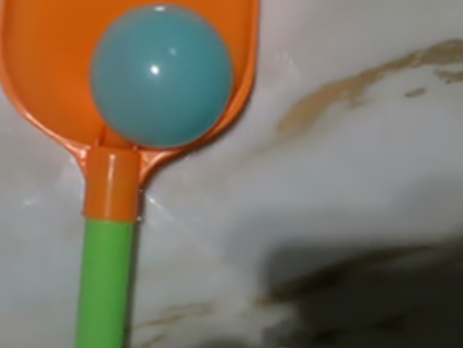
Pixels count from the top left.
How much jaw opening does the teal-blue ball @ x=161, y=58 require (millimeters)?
52 mm.
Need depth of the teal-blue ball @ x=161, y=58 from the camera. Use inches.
12.2 in.
